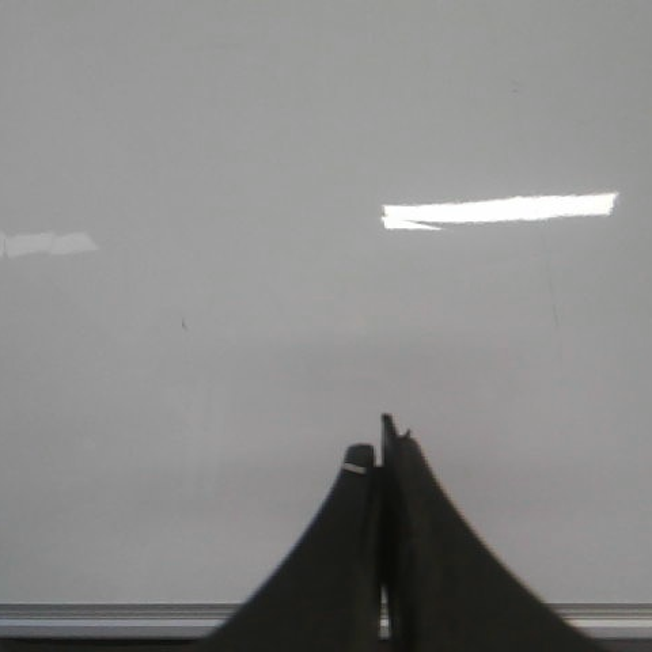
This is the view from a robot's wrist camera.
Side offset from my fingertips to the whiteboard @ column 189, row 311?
left: 0.105 m
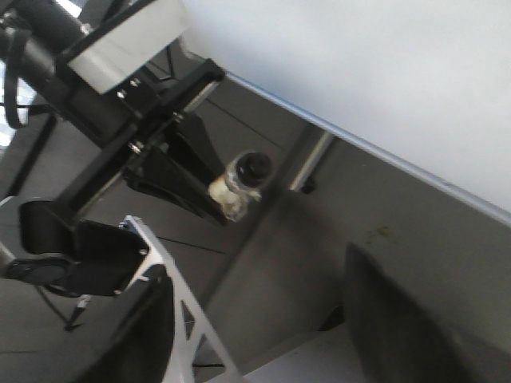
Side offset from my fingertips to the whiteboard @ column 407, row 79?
right: 0.142 m
